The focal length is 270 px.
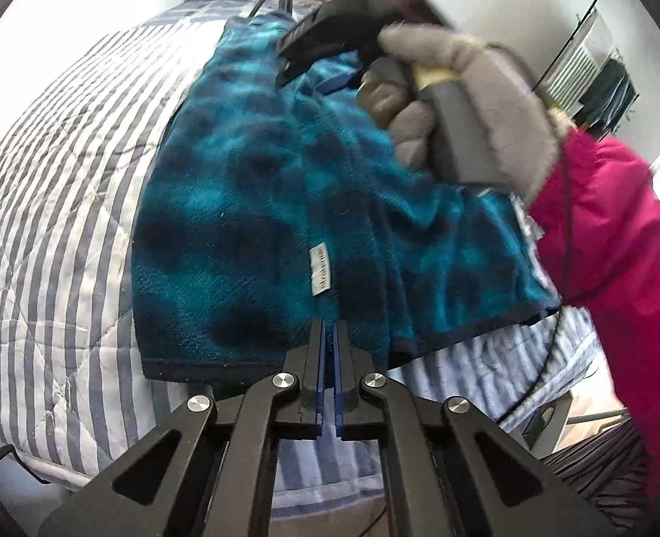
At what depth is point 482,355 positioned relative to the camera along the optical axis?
19.0cm

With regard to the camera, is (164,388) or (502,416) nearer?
(164,388)

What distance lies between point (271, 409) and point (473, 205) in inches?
10.81

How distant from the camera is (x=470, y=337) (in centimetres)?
18.6

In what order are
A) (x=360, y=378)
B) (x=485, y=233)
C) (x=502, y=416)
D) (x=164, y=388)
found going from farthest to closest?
(x=485, y=233) > (x=502, y=416) > (x=164, y=388) > (x=360, y=378)

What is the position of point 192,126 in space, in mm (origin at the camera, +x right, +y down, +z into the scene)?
(-108, -111, 172)

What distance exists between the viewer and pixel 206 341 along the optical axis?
0.437 feet

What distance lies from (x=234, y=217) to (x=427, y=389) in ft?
0.56

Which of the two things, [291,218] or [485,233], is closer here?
[291,218]

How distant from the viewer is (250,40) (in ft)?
0.89

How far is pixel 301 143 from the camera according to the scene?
0.653 ft

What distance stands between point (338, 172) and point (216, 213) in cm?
9.2

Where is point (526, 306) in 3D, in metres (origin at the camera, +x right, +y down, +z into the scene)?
(0.190, 0.038, 0.211)

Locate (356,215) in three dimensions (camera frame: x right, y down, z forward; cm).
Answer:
(1.7, -3.4, 17.5)

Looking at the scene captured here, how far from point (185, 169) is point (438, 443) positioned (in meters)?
0.20

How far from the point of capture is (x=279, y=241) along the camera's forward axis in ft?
0.52

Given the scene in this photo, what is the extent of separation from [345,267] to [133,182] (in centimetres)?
18.4

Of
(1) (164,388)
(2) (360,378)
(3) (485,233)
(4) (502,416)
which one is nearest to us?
(2) (360,378)

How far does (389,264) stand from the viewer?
0.18 metres

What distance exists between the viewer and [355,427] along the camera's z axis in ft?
0.22

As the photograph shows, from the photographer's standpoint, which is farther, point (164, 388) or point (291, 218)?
point (291, 218)

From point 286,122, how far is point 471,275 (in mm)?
207

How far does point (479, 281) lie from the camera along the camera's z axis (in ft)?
0.70
